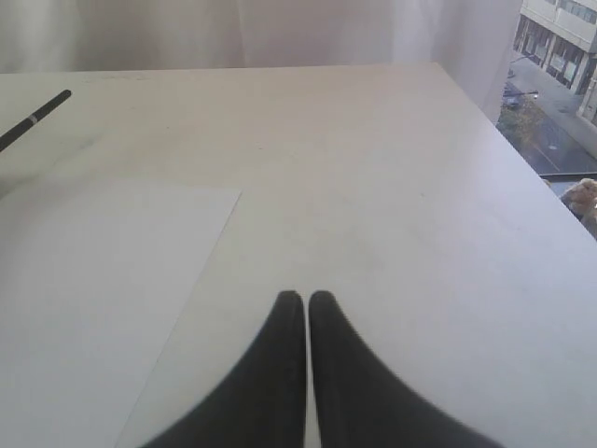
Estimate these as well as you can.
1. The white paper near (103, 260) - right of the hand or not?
no
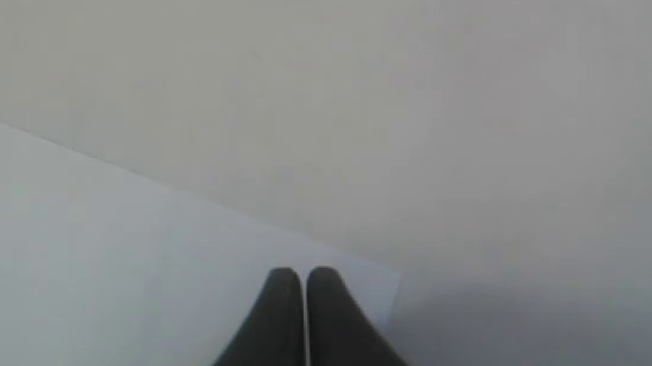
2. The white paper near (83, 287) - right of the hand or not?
no
